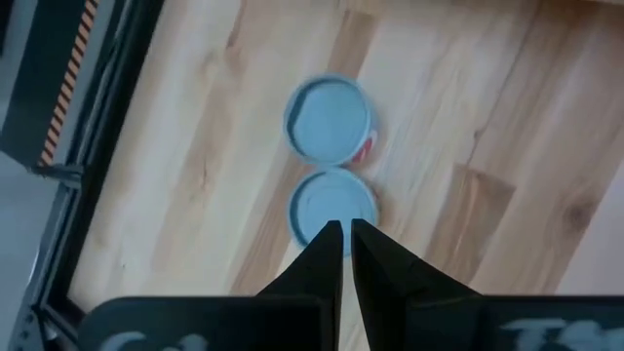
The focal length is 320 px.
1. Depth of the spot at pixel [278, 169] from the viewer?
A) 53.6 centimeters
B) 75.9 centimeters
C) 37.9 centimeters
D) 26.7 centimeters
D
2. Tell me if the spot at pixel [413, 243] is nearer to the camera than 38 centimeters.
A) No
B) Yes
B
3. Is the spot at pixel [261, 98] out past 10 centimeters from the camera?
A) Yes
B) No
A
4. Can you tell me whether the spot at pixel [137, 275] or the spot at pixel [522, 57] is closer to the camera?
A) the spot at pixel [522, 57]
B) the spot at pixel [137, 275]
A
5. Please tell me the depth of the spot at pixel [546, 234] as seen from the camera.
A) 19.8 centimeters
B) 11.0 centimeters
A
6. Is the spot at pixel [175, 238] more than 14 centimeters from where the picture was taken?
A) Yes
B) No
A
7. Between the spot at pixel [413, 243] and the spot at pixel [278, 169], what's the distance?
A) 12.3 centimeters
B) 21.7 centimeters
A
